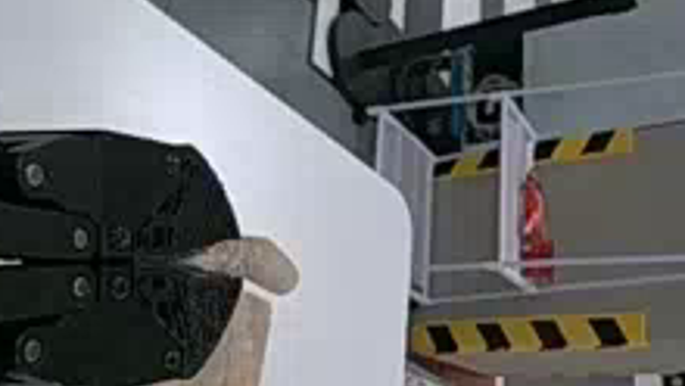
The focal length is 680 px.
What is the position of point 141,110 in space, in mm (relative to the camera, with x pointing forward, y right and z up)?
(409, -109, 45)

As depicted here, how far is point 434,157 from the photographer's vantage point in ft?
8.07

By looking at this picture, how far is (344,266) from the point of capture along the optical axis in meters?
0.55

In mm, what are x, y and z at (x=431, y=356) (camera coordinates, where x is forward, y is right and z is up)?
(2409, 324, -597)

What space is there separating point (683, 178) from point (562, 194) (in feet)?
1.28

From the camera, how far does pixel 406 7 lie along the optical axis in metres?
2.64

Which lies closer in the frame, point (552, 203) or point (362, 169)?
point (362, 169)

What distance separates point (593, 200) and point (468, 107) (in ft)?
2.01

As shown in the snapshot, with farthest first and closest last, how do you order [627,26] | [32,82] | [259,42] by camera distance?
[627,26]
[259,42]
[32,82]

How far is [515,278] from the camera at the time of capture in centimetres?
190.9

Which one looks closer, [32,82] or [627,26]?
[32,82]

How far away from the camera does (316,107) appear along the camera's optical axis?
2.08 metres

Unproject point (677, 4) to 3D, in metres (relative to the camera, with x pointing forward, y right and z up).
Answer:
(2.216, 1.143, 0.653)

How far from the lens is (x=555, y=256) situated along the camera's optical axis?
2089 mm

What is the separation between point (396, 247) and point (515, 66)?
2.14 metres

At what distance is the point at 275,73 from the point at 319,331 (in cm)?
151.3

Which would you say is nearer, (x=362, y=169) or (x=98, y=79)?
(x=98, y=79)

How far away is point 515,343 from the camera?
2.11 meters

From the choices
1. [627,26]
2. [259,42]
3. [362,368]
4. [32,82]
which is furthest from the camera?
[627,26]

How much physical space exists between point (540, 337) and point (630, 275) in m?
0.35

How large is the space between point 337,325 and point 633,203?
1755 millimetres

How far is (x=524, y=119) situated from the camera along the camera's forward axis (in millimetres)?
2130

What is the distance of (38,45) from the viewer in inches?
14.38
